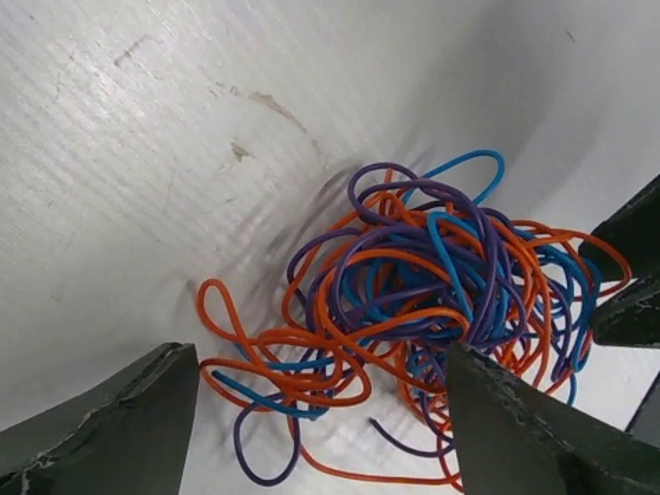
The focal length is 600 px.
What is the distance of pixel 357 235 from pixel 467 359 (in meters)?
0.063

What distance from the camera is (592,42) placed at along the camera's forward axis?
0.240m

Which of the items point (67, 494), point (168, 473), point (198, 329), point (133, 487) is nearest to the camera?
point (67, 494)

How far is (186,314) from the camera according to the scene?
0.163 m

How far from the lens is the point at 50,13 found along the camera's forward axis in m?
0.138

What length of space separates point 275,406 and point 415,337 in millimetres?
44

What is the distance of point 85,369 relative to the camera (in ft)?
0.492

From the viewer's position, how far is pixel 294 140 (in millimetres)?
175

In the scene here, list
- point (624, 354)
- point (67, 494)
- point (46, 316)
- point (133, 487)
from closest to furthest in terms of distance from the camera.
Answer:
point (67, 494)
point (133, 487)
point (46, 316)
point (624, 354)

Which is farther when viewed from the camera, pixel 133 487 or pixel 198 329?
pixel 198 329

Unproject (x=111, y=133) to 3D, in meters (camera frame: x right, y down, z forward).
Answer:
(-0.054, -0.028, 0.148)

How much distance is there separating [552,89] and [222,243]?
14.3 cm

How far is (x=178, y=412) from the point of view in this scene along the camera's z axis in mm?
129

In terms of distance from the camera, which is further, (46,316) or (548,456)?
(46,316)

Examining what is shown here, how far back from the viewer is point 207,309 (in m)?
0.166

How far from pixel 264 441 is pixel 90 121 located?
103mm

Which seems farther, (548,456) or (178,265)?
(178,265)

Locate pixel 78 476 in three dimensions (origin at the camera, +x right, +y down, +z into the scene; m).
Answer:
(-0.034, 0.031, 0.079)

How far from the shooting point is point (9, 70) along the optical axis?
0.135 metres

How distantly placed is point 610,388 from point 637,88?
0.443 ft

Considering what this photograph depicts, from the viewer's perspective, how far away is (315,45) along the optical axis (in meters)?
0.175

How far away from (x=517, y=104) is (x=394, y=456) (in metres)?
0.134

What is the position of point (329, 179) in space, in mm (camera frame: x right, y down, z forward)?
(-1, -20, 183)
